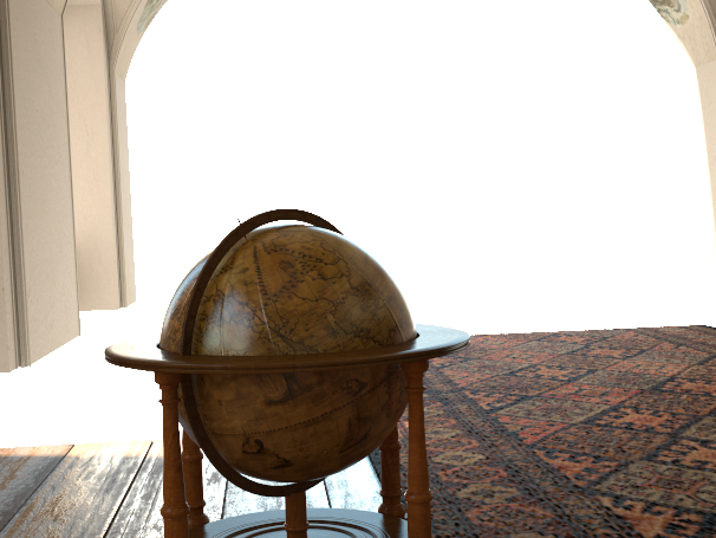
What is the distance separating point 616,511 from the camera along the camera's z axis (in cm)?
476

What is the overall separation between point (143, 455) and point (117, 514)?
133 centimetres

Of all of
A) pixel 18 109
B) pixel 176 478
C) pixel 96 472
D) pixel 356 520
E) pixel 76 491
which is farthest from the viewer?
pixel 18 109

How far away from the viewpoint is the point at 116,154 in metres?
18.6

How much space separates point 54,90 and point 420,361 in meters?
10.9

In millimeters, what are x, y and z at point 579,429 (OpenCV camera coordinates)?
(1409, 1023, 6623)

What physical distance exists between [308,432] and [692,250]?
18979mm

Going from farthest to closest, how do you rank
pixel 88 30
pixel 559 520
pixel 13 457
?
pixel 88 30 > pixel 13 457 > pixel 559 520

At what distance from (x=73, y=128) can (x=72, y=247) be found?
4.96m

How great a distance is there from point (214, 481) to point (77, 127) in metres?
13.6

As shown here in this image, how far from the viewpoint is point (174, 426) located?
328 centimetres

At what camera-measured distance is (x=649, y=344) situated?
10.8 metres

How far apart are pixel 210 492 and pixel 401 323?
238 centimetres

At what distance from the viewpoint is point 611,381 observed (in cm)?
849

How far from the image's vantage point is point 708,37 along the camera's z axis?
19.7 metres

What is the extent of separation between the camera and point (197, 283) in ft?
11.1

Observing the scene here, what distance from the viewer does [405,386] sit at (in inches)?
139

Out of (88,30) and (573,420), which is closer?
(573,420)

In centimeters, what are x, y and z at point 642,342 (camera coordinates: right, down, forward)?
(299, 77, 1099)

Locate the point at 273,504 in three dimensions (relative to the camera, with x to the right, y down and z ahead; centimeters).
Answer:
(-42, 117, 518)

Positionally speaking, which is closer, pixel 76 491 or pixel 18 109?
pixel 76 491

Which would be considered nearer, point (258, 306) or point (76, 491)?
point (258, 306)

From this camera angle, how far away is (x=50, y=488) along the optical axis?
565 cm
